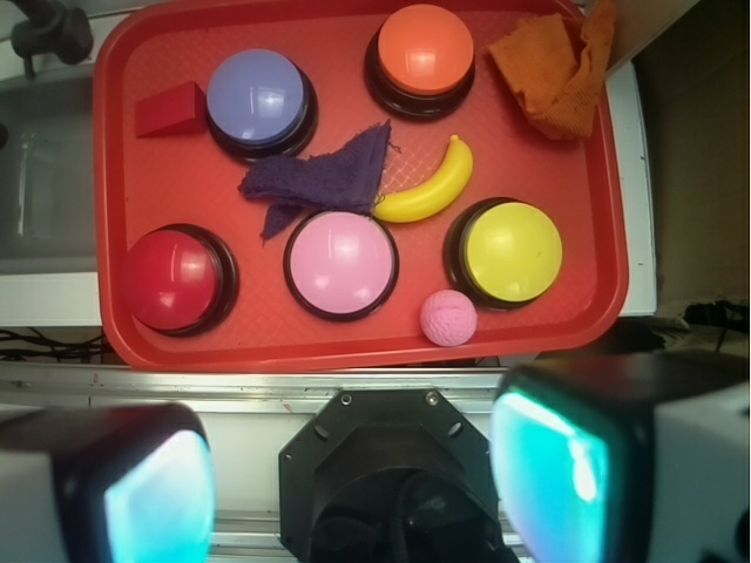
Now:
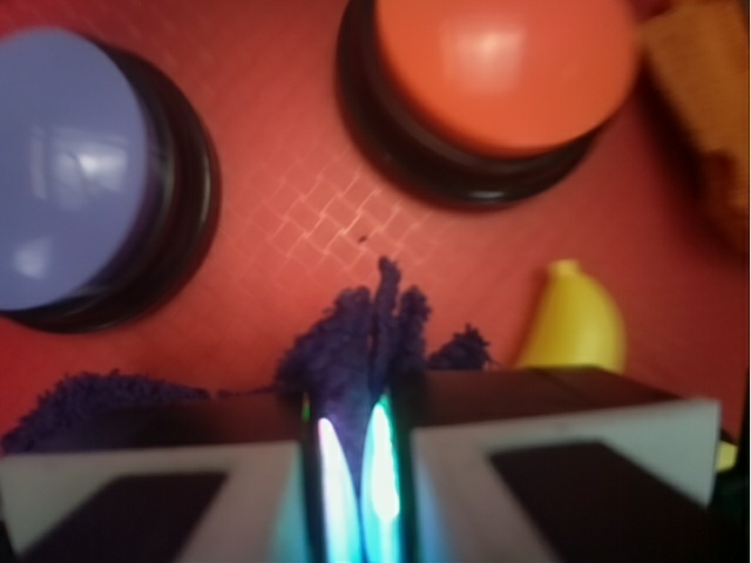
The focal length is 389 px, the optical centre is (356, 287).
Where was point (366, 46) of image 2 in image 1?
[375, 57]
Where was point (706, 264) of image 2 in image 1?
[531, 145]
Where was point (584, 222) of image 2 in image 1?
[467, 126]
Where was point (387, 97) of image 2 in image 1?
[382, 75]
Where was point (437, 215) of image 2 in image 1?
[404, 123]
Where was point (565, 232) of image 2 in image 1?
[458, 130]
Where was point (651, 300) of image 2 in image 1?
[501, 160]
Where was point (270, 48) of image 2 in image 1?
[338, 59]
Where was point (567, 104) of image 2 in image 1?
[444, 74]
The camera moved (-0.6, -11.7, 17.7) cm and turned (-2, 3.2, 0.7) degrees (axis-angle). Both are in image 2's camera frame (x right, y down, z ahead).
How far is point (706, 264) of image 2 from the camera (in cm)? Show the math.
Same point in image 1: (531, 145)
Lens distortion: too large to triangulate
Estimated depth ≈ 13.0 cm
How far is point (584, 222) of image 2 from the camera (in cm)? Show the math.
Same point in image 1: (467, 126)
Lens distortion: small
Without the rotation = (467, 126) rotated by (2, -3.2, -0.7) degrees = (443, 111)
Disparity in x = 443 - 584 = -141 px
Pixels from centre = 443 - 356 = 87 px
Depth = (focal length * move right - pixels from centre * move ahead) / disparity = (389 * (-0.6) - 87 * 17.7) / (-141) = (-233.4 - 1539.9) / (-141) = -1773.3 / (-141) = 12.6 cm
